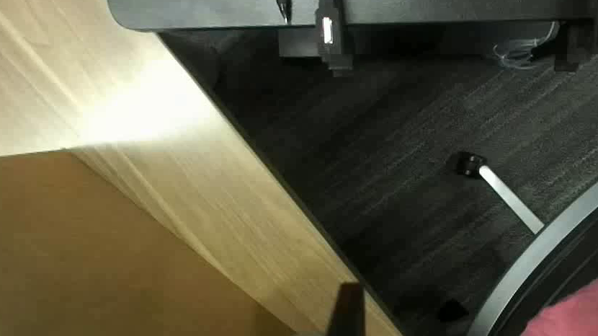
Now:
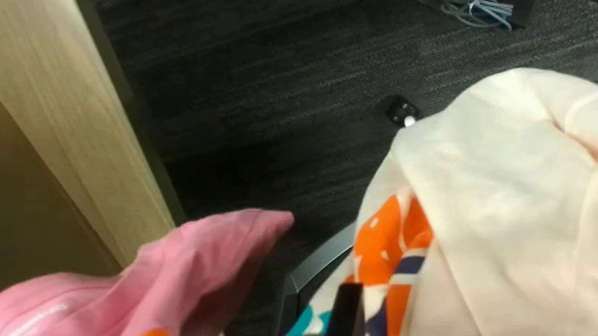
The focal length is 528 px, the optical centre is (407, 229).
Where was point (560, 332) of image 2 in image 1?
out of view
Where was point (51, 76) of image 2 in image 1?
[266, 242]
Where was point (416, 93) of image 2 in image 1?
[474, 144]
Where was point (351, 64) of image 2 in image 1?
[409, 140]
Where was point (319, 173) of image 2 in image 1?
[412, 246]
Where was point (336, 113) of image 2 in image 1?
[410, 188]
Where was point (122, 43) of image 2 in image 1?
hidden
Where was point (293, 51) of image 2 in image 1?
[355, 148]
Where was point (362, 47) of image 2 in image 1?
[414, 122]
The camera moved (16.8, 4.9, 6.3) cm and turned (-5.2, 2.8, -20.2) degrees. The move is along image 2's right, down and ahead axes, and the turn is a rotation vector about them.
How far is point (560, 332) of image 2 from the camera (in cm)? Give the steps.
Same point in image 1: out of view, so can't triangulate
Depth by eye ≈ 17.1 cm
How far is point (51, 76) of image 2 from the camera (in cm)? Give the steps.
Same point in image 1: (266, 242)
Lens distortion: small
With the camera's turn undone = (266, 242) rotated by (5.2, -2.8, 20.2) degrees = (250, 140)
Shift in x = 250 − 51 = 199 px
Pixels from centre = 250 − 407 = -157 px
Depth = (focal length × move right − pixels from centre × move ahead) / shift = (528 × 16.8 − (-157) × 6.3) / 199 = (8870.4 − (-989.1)) / 199 = 9859.5 / 199 = 49.5 cm
